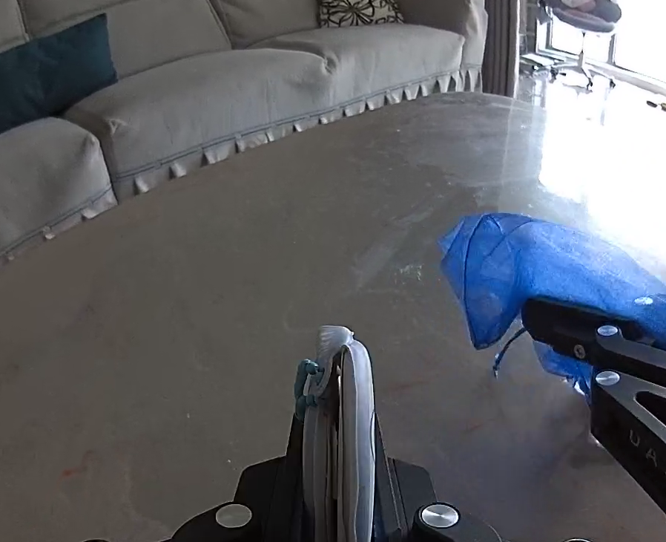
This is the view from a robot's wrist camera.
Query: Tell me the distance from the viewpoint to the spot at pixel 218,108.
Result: 1.128 m
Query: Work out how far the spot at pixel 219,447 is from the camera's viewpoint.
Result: 0.231 m
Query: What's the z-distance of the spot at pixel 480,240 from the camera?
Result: 0.168 m
